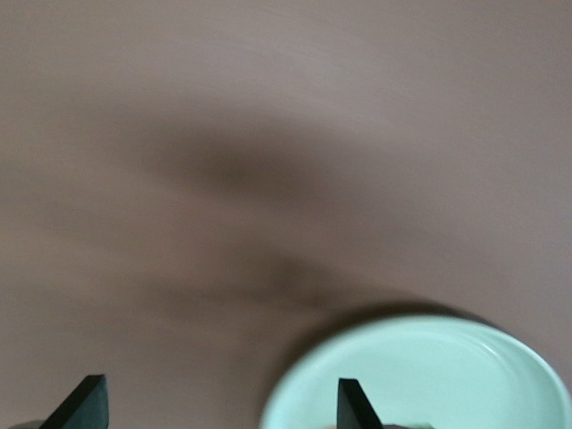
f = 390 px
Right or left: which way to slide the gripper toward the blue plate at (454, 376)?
Right.
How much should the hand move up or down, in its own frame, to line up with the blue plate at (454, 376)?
41 millimetres down.
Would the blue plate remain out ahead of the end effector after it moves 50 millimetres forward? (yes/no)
Yes.
